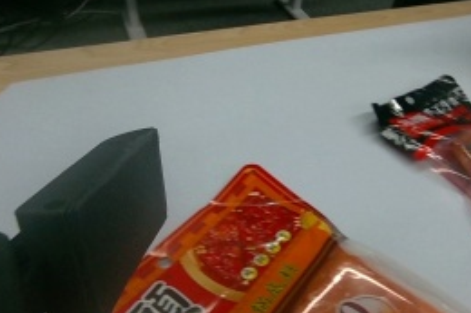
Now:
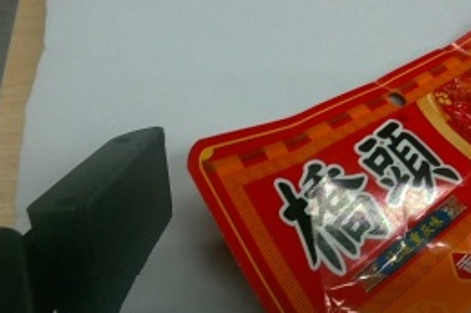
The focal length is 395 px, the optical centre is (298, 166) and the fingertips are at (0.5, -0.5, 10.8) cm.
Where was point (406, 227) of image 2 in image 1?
out of view
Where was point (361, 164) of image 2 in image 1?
out of view
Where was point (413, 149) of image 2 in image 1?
[171, 300]
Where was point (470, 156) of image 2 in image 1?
[214, 291]
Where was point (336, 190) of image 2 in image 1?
out of view
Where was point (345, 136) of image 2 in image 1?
[119, 308]
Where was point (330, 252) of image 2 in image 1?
out of view
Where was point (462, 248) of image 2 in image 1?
out of view
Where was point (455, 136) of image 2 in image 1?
[205, 278]
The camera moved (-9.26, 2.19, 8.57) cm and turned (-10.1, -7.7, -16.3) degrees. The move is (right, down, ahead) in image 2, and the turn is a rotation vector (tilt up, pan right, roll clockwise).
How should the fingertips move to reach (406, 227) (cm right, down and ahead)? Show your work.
In image 1: out of view, so can't triangulate
Estimated depth ≈ 12.2 cm
Right of the camera = (x - centre x) × depth / focal length = (406 - 298) × 12.2 / 395 = 3.3 cm
Down from the camera = (y - centre y) × depth / focal length = (227 - 166) × 12.2 / 395 = 1.9 cm
Offset = (right, down, depth) - fingertips = (3.3, 1.9, 12.2) - (0.5, -0.5, 10.8) = (2.8, 2.4, 1.4) cm
Between the fingers? no
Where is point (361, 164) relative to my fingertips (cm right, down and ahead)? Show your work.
In image 1: out of view, so can't triangulate
Estimated depth ≈ 13.3 cm
Right of the camera = (x - centre x) × depth / focal length = (361 - 298) × 13.3 / 395 = 2.1 cm
Down from the camera = (y - centre y) × depth / focal length = (164 - 166) × 13.3 / 395 = -0.1 cm
Offset = (right, down, depth) - fingertips = (2.1, -0.1, 13.3) - (0.5, -0.5, 10.8) = (1.6, 0.4, 2.5) cm
Between the fingers? no
